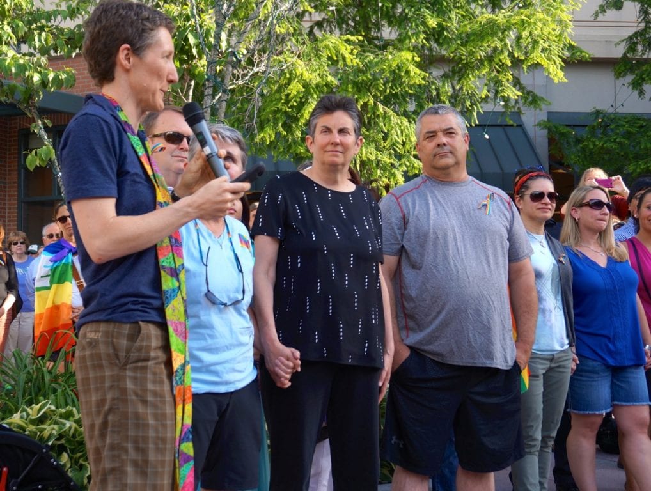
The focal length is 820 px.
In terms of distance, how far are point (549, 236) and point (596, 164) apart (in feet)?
38.3

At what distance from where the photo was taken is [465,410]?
13.9 feet

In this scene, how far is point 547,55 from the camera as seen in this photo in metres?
13.2

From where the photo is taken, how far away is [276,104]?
11.3m

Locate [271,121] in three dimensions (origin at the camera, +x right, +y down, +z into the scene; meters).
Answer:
(-0.77, -1.77, 11.65)

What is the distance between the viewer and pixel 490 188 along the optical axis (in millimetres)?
4453

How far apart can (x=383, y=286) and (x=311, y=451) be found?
2.87ft

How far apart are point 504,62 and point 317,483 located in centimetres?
1027

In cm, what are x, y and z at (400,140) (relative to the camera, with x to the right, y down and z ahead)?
(115, -160, 1254)

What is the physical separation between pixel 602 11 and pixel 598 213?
13077mm

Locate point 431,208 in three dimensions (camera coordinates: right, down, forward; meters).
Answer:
(0.56, -0.20, 4.29)

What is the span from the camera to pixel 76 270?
6.44 metres

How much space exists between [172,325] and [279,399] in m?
1.37

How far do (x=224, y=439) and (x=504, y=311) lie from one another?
174cm

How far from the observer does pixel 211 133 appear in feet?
12.4

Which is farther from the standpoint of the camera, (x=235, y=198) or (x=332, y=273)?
(x=332, y=273)

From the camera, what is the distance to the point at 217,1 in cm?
733

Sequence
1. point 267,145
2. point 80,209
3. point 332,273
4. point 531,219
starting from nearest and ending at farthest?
point 80,209 → point 332,273 → point 531,219 → point 267,145

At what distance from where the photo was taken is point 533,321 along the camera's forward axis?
461cm

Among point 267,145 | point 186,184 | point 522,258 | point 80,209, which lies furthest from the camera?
point 267,145

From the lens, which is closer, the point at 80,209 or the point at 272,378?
the point at 80,209

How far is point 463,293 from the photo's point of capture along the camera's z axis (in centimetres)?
413
